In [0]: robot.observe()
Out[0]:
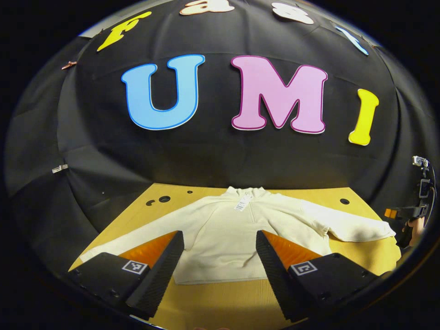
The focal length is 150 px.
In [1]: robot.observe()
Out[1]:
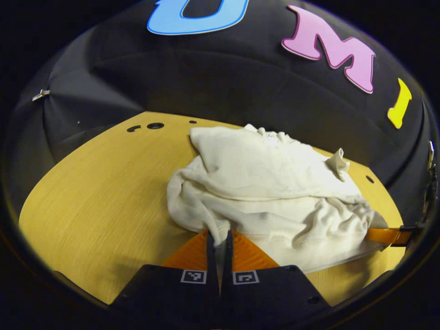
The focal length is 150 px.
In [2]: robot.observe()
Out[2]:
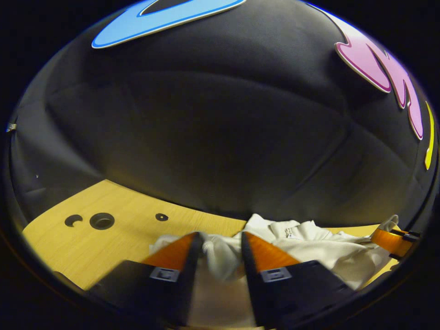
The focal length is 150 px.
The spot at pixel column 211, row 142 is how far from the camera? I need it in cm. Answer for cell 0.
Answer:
54.5 cm
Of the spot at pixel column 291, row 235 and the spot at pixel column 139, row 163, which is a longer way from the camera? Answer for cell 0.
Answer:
the spot at pixel column 139, row 163
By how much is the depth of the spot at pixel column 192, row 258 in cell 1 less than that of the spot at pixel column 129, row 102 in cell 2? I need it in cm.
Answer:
7.2 cm
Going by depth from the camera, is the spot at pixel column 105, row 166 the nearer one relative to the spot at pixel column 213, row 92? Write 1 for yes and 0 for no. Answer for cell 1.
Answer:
1
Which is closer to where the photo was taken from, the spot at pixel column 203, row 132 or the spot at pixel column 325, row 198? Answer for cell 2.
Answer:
the spot at pixel column 203, row 132
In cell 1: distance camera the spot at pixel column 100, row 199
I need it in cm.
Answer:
16.8 cm
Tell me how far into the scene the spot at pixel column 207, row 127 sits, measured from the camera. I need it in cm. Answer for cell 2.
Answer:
16.2 cm
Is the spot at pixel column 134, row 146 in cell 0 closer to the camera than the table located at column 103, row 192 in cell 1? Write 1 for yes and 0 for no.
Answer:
0
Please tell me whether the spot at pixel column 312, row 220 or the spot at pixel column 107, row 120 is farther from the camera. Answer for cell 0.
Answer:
the spot at pixel column 107, row 120
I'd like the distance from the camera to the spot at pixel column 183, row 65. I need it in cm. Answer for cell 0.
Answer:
38.6 cm
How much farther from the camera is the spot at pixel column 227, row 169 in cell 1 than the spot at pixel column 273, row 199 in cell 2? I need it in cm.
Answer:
3.3 cm
